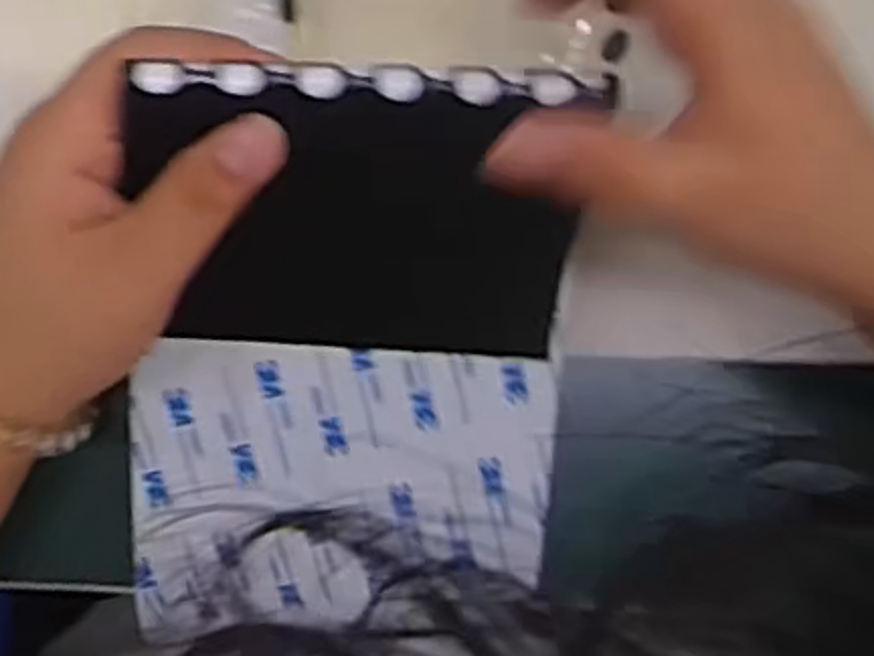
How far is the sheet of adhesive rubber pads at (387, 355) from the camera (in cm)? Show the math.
Opposite edges: (336, 65), (336, 624)
Physical span ≈ 15.8 cm
Apparent span = 624 - 65 = 559 px
Focal length ≈ 1130 px
Distance from the camera = focal length × physical span / apparent span = 1130 × 15.8 / 559 = 31.9 cm
